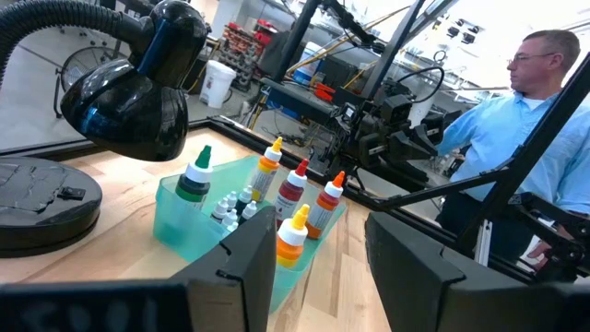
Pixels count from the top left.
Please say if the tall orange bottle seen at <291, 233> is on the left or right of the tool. left
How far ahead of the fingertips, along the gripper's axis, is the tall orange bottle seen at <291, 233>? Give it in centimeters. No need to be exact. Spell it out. sixteen centimetres
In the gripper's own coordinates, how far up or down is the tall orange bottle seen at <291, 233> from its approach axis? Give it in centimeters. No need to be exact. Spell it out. eleven centimetres down
